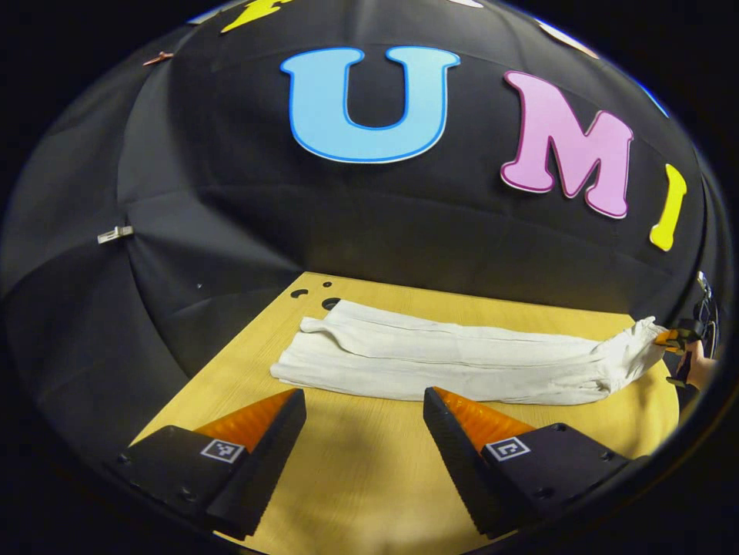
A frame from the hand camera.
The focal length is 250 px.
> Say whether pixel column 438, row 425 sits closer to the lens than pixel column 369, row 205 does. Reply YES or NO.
YES
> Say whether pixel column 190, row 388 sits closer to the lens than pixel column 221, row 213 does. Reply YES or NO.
YES
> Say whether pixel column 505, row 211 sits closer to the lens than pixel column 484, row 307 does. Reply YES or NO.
YES
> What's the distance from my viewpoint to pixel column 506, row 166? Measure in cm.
35.8 centimeters
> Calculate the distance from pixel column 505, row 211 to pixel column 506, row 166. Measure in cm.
10.4 centimeters
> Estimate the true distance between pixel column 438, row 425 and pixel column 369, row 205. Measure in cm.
45.6 centimeters
